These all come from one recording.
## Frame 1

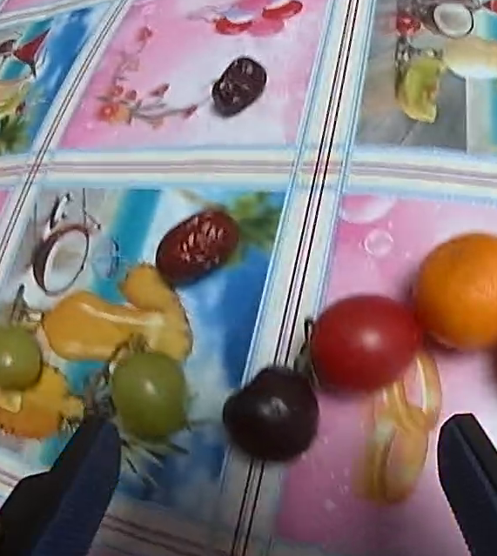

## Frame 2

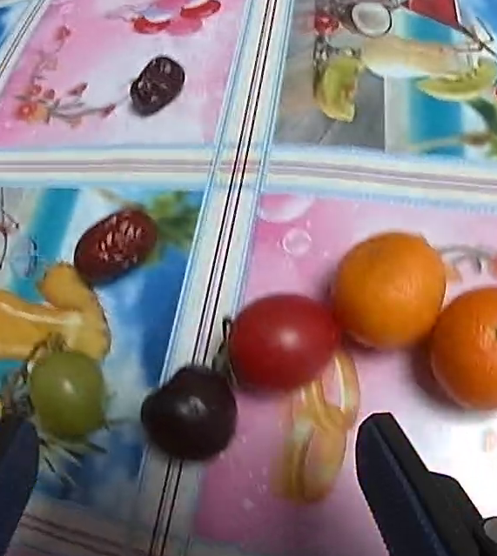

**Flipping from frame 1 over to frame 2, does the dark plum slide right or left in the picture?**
left

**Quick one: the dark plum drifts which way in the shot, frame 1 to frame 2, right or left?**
left

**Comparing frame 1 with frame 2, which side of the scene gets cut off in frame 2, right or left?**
left

